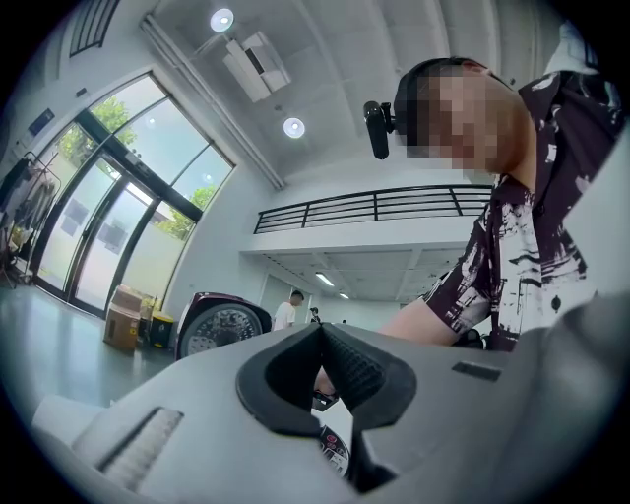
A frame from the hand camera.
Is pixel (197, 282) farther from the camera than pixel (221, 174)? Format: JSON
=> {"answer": false}
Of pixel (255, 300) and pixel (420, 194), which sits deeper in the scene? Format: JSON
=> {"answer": "pixel (255, 300)"}
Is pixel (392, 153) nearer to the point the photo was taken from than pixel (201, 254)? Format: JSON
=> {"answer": false}
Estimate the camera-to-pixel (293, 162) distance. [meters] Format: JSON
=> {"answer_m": 4.68}
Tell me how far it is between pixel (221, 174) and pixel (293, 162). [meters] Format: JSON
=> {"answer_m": 2.41}
